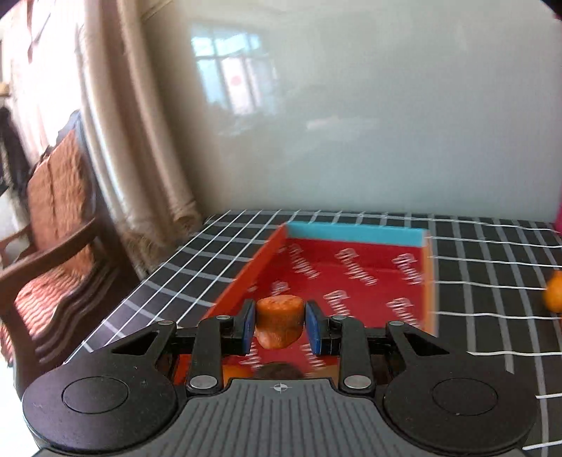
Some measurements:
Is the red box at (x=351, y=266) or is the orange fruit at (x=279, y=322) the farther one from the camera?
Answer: The red box.
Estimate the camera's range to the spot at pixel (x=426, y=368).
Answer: 6.1 cm.
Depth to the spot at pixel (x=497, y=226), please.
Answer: 30.1 cm.
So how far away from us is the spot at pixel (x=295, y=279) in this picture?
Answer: 30.8 cm.
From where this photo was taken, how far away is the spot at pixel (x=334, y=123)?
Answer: 39.4 cm.
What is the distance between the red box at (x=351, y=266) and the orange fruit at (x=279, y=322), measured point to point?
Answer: 19.5 cm.
